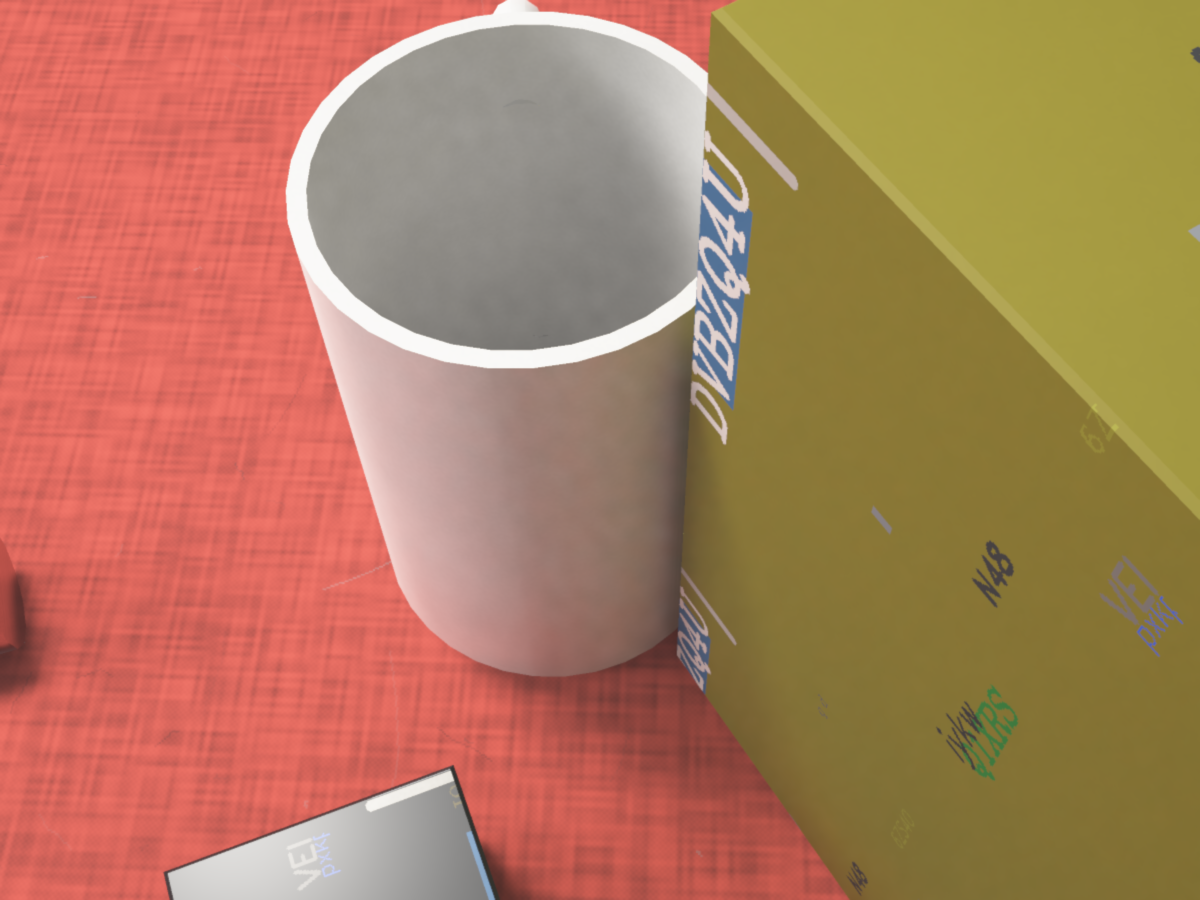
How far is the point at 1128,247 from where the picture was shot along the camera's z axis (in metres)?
0.139

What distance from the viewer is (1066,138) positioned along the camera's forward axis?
5.76 inches

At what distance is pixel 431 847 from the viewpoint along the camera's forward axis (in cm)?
24.1

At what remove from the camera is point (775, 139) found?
0.159 m

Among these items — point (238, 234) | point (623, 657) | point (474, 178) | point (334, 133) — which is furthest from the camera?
point (238, 234)

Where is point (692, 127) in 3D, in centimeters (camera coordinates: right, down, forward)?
(1.5, -5.3, 24.3)

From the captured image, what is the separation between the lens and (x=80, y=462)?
32.8 cm

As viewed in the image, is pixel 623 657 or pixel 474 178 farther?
pixel 623 657

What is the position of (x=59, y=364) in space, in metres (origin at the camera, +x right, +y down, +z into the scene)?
(-0.124, -0.020, 0.342)

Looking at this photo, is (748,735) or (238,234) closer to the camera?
(748,735)

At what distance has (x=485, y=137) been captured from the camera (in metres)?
0.263

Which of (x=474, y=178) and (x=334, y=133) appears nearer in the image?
(x=334, y=133)

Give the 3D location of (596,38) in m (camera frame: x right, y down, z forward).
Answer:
(-0.001, -0.067, 0.242)

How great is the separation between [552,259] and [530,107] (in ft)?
0.137

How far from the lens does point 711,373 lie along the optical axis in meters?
0.208

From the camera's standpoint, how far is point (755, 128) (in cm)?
16.1

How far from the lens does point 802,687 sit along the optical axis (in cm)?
23.9

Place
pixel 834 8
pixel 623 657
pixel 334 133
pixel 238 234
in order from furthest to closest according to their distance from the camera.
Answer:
pixel 238 234, pixel 623 657, pixel 334 133, pixel 834 8

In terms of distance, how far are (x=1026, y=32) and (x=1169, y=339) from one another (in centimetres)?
4.0

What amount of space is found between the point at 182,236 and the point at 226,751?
5.27 inches

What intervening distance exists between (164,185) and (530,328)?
117 mm

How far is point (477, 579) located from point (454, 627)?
1.13 inches

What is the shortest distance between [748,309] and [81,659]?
181 mm
